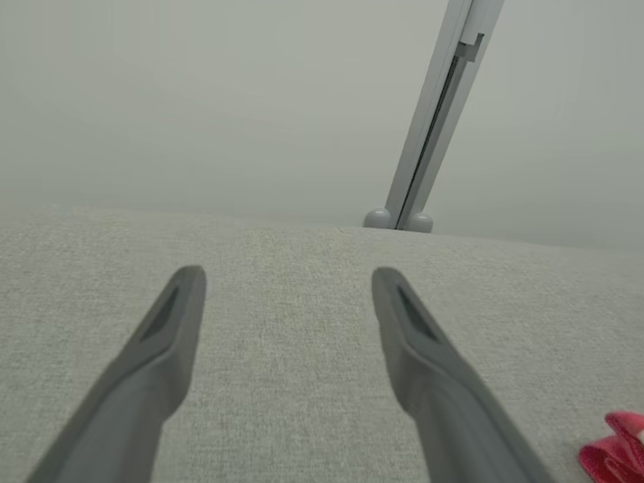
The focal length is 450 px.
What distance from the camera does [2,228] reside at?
0.282m

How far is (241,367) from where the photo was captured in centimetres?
21.1

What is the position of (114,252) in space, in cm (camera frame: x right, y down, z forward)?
(-13.3, 0.7, 27.8)

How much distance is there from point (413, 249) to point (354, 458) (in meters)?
0.193

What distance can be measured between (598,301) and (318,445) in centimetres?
25.0

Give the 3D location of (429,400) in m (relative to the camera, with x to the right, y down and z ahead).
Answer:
(0.018, 0.026, 0.074)

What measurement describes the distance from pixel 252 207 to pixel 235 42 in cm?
22.7

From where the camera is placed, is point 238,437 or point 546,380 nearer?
point 238,437

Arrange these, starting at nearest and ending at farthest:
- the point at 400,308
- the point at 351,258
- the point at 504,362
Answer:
the point at 400,308
the point at 504,362
the point at 351,258

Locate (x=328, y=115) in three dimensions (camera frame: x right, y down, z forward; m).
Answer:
(0.008, -0.169, 0.602)

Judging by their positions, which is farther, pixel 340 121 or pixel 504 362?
pixel 340 121

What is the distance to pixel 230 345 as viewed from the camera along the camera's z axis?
221mm

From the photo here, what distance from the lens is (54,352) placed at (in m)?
0.199

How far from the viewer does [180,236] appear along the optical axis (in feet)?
1.013

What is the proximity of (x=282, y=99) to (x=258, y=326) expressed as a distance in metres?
0.415

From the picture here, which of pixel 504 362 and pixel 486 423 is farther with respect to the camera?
pixel 504 362

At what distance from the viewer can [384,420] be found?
199 mm

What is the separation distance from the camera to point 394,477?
0.177 metres

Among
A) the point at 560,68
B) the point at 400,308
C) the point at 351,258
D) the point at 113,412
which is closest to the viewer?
the point at 113,412

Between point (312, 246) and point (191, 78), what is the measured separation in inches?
13.59

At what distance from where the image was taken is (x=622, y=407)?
9.18 inches

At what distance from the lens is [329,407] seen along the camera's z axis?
0.657 feet

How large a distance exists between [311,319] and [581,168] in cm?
61.6
